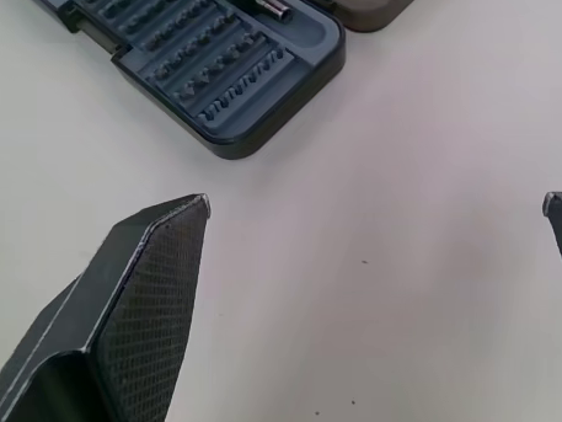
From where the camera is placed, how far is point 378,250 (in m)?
0.175

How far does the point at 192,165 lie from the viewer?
21.1 cm

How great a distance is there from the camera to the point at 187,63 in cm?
20.7

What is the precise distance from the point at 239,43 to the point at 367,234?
99 mm

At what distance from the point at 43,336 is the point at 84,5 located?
0.216 meters

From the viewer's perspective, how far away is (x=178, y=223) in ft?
0.284

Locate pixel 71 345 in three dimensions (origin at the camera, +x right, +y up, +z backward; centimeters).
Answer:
(-2.5, -1.6, -5.9)

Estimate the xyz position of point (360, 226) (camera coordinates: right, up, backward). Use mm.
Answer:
(30, -6, -182)

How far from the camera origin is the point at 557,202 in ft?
0.317

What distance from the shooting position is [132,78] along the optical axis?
213 millimetres

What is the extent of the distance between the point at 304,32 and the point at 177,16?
6.0 cm

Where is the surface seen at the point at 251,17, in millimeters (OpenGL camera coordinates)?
(-13, 86, -212)

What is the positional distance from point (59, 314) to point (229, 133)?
0.443ft

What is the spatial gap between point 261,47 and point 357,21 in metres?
0.049

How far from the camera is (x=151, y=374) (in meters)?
0.073

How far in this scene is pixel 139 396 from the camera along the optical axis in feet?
0.227

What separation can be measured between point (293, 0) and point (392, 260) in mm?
123

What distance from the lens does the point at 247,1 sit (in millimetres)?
209
